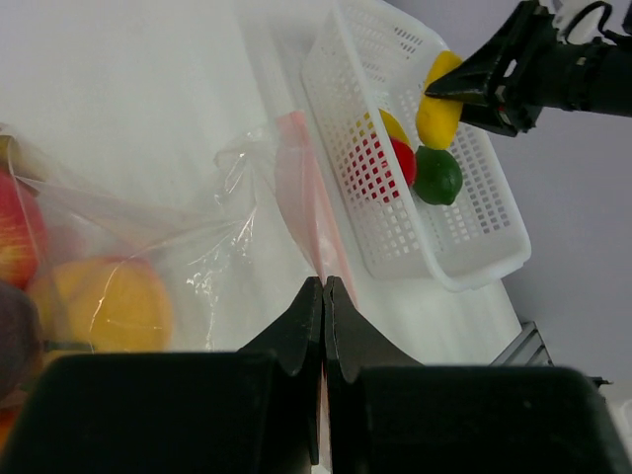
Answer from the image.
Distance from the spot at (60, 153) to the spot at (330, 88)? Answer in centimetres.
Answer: 26.6 centimetres
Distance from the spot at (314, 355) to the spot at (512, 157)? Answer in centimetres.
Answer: 69.1 centimetres
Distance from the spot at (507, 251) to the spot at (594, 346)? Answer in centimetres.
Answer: 29.1 centimetres
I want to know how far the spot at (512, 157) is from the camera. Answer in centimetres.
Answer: 66.3 centimetres
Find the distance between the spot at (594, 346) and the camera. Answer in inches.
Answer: 24.7 inches
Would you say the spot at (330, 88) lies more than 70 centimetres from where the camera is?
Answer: no
